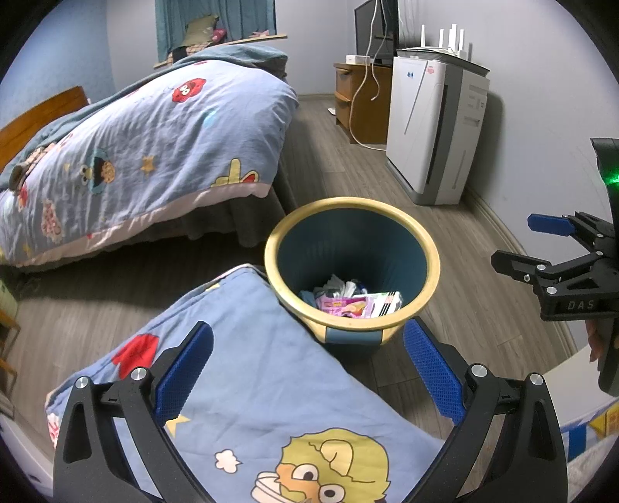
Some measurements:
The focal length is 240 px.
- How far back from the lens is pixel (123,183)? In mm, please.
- 400 mm
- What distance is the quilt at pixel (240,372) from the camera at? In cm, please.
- 25.1 cm
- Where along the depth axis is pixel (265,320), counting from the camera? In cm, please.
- 29.2 cm
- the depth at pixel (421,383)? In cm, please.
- 42.5 cm
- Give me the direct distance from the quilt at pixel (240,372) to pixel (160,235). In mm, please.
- 468 mm
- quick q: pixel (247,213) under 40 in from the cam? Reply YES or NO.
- YES
